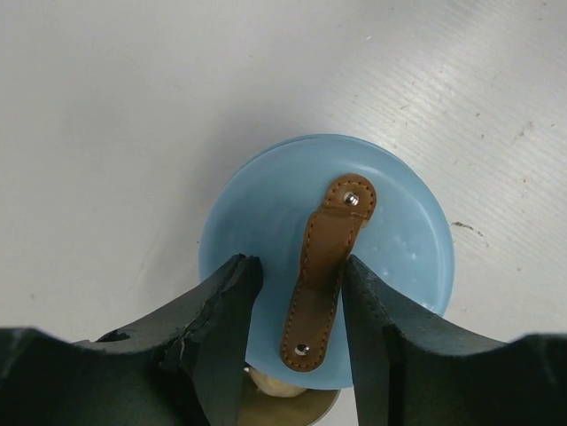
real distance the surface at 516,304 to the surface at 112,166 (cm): 35
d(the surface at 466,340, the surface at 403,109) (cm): 24
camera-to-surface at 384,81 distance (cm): 28
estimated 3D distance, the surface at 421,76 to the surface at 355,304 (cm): 22
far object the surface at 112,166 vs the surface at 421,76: surface at 112,166
